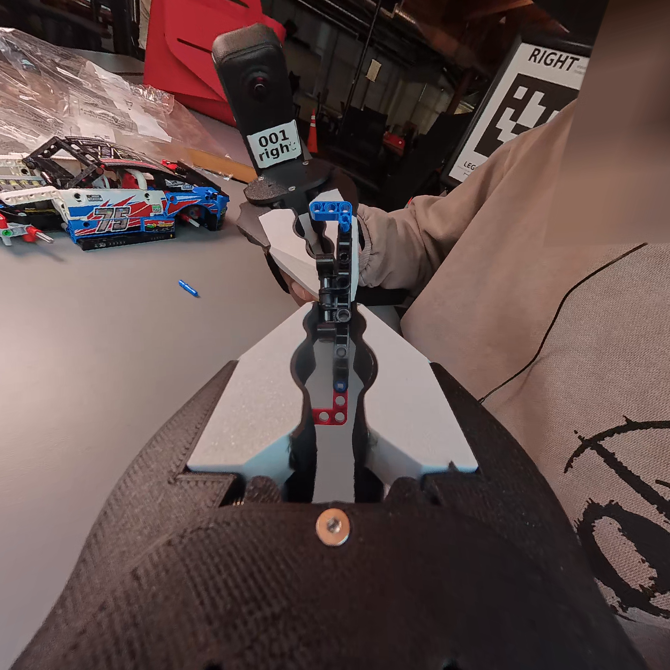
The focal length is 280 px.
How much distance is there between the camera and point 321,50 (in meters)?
4.493

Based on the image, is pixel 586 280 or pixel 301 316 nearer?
pixel 301 316

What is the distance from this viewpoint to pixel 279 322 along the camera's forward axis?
0.991 ft

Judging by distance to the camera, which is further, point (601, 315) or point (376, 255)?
point (376, 255)

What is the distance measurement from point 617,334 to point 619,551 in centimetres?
13.3

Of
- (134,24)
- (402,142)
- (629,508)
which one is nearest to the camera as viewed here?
(629,508)

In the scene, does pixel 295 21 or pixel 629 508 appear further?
pixel 295 21

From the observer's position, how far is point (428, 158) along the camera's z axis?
1140mm

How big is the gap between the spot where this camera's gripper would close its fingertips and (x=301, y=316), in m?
0.036

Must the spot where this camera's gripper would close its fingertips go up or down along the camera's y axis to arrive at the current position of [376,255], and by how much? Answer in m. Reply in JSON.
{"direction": "up", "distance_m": 0.089}

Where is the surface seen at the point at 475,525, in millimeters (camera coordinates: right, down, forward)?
(25, 34, 51)

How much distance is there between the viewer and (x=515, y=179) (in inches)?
11.64

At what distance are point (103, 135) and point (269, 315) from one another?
37.7cm

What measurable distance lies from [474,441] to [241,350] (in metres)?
0.220

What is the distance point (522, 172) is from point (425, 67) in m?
6.414

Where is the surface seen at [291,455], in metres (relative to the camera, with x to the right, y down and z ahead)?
(-0.011, 0.030, 0.070)

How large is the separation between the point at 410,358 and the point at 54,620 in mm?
95

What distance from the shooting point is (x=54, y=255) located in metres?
0.259

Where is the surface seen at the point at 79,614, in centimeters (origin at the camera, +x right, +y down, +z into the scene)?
(-3.9, 4.3, 4.3)

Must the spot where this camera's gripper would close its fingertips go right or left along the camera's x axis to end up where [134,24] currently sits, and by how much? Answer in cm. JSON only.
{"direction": "left", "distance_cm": 145.9}

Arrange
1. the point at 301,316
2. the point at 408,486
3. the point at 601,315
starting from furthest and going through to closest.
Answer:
the point at 601,315 > the point at 301,316 > the point at 408,486

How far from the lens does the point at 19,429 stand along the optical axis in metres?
0.154

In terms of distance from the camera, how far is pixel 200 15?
0.673 m

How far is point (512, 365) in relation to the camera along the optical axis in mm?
244

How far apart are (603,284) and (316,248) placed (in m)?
0.218

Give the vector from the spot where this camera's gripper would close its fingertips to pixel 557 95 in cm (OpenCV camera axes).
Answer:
(45.3, -47.3, 42.0)

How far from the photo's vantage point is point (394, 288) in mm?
414
